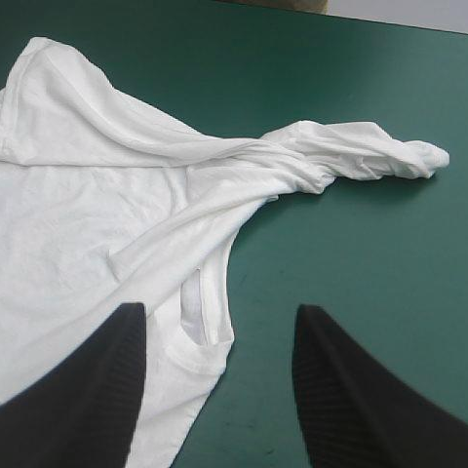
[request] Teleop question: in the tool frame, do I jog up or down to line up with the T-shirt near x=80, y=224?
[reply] down
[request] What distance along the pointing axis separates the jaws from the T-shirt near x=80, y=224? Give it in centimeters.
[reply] 36.2 cm
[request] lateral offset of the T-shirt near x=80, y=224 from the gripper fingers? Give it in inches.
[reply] 5.6 in left
